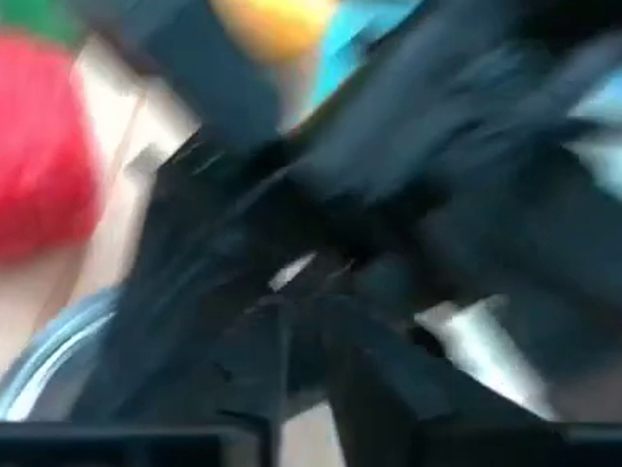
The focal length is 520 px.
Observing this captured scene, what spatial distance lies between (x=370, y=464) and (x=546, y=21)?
0.11m

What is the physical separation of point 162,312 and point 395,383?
6.8 centimetres

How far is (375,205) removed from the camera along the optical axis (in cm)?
12.3

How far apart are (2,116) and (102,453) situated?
0.18 meters

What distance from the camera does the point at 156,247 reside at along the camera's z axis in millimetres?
120

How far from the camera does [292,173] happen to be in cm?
11.6

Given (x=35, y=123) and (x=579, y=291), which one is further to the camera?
(x=35, y=123)

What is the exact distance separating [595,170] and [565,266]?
2.6 cm

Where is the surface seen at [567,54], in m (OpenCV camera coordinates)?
(0.061, -0.043, 0.130)

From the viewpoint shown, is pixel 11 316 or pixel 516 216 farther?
pixel 11 316

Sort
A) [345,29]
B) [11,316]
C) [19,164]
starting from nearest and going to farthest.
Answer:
[19,164] < [11,316] < [345,29]

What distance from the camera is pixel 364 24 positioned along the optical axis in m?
0.34

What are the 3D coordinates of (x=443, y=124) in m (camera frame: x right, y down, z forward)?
(0.031, -0.026, 0.127)

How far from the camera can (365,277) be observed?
0.13 metres

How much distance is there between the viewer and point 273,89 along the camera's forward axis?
0.346 feet

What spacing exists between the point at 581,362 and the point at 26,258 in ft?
0.68

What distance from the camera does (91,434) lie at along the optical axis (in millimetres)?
33

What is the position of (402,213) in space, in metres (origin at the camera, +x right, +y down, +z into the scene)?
(0.021, -0.005, 0.125)

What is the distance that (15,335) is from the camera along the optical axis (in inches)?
7.61

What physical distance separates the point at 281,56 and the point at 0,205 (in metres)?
0.23

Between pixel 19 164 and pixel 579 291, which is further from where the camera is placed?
pixel 19 164

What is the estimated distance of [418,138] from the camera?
0.411 ft

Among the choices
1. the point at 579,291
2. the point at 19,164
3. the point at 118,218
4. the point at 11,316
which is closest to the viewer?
the point at 579,291
